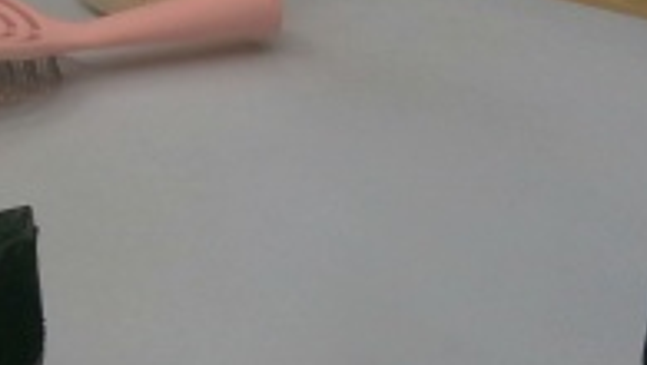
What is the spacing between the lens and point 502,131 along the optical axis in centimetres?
31.0

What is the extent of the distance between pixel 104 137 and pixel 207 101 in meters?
0.050

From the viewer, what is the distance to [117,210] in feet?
0.841

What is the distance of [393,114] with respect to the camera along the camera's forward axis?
31.7 centimetres

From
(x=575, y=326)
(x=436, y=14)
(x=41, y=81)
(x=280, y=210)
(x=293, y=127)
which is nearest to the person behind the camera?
(x=575, y=326)

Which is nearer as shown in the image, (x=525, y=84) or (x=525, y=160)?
(x=525, y=160)

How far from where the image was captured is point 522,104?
328 millimetres

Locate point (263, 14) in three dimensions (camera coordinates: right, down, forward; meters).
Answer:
(-0.028, -0.078, 0.338)

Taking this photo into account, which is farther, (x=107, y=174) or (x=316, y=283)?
(x=107, y=174)

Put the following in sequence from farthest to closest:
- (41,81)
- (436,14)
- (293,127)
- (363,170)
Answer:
(436,14)
(41,81)
(293,127)
(363,170)

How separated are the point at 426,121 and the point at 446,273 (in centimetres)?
9.2

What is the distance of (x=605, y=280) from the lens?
0.241 m

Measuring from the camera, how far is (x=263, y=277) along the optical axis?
233mm

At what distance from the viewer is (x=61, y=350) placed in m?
0.205

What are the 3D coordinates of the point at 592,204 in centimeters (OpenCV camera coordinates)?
(9.8, 0.8, 27.3)

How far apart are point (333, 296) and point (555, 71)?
0.616 ft

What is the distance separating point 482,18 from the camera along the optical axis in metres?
0.399

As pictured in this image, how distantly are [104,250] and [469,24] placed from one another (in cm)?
23.8

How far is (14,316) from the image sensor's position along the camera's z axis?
79 millimetres

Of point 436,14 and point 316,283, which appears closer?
point 316,283

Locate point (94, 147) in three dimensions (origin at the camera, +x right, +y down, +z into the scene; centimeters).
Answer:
(-9.2, -1.4, 28.5)

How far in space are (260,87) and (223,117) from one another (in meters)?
0.030

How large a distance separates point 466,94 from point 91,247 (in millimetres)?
181
